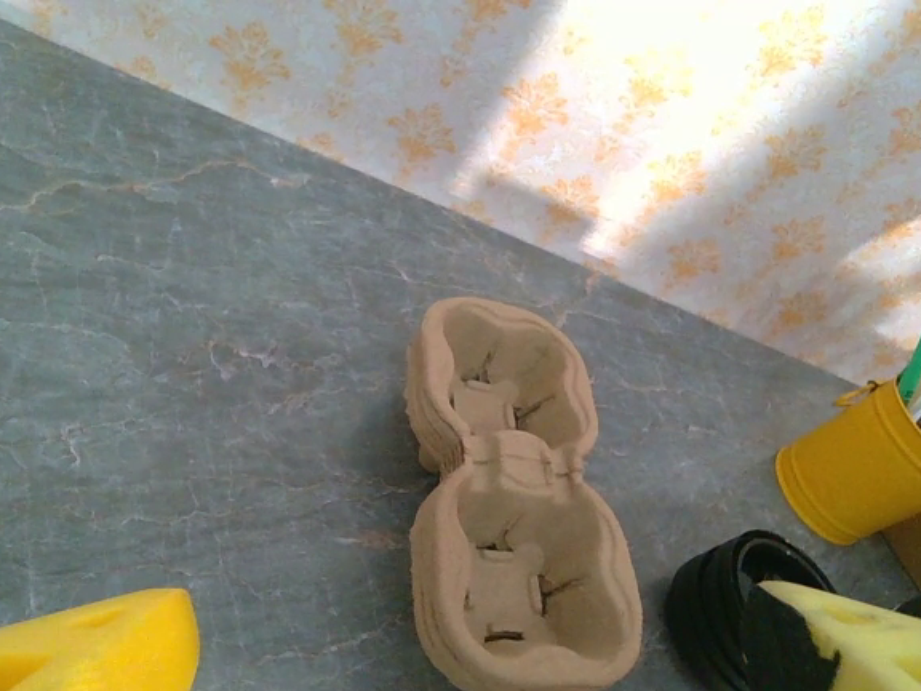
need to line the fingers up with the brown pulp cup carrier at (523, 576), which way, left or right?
right
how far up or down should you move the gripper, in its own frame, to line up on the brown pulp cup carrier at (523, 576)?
0.159 m down
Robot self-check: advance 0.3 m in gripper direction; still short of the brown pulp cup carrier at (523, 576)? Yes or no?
no
